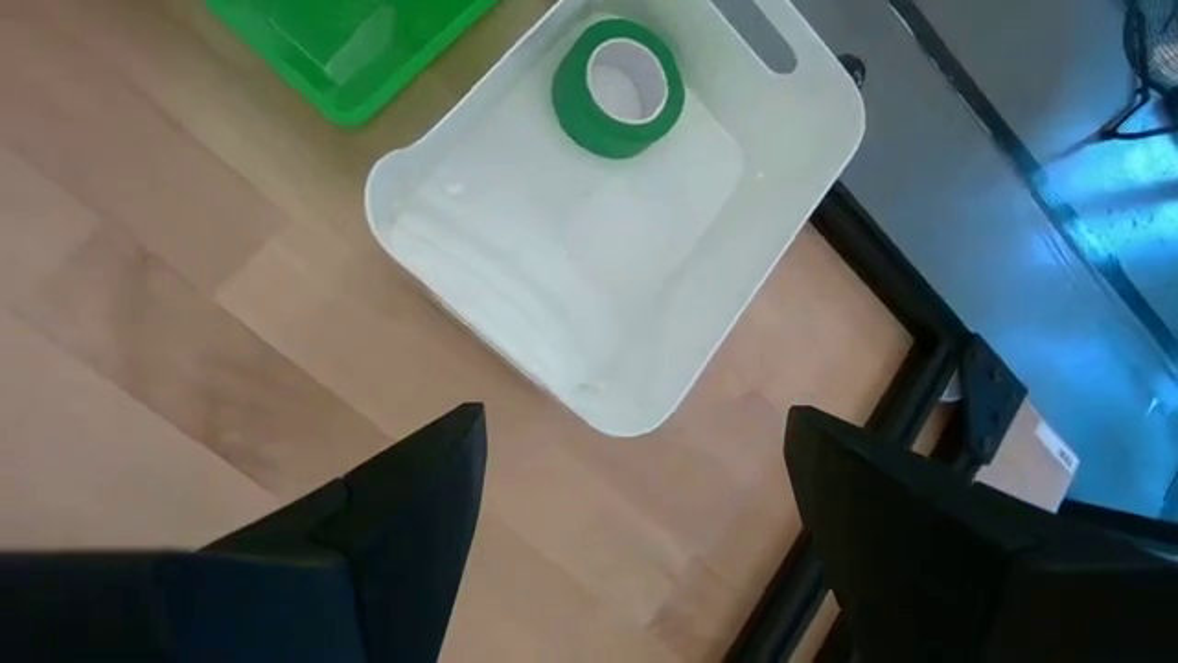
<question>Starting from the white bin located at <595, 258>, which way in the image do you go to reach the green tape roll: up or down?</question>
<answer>Up.</answer>
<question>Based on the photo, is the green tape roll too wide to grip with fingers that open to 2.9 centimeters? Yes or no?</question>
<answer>Yes.</answer>
